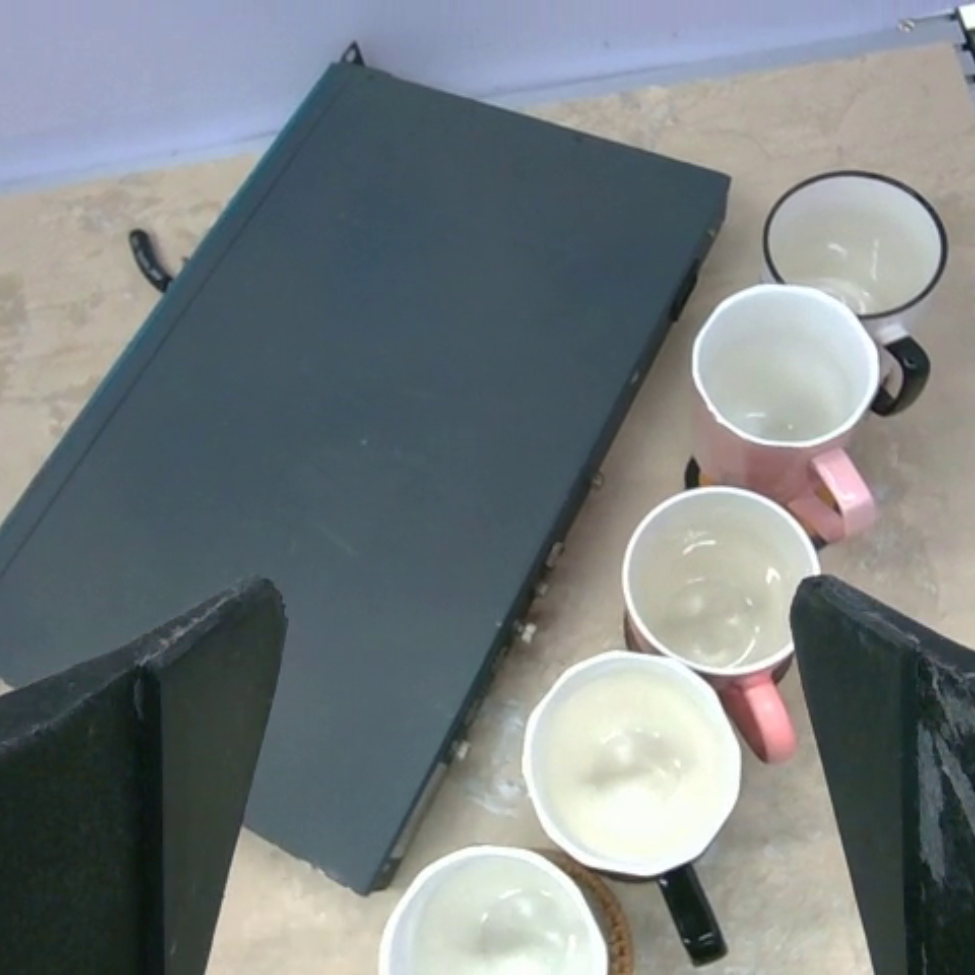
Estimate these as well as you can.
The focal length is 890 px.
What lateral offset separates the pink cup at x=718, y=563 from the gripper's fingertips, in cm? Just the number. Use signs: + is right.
+8.2

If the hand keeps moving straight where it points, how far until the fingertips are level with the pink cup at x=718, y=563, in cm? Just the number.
15.6

